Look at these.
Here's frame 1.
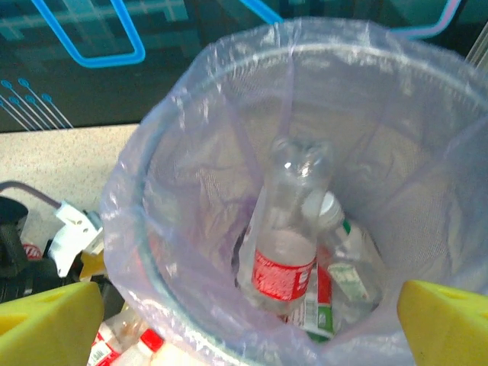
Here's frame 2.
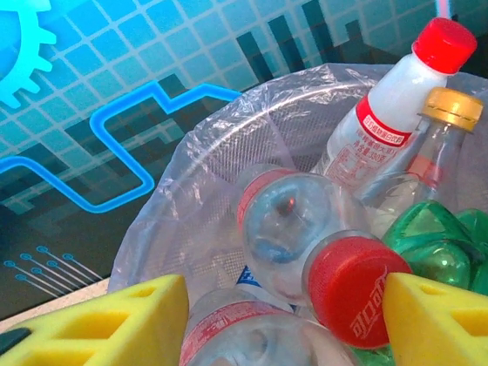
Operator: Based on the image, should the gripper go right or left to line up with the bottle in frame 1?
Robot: right
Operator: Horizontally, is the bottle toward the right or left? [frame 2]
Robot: right
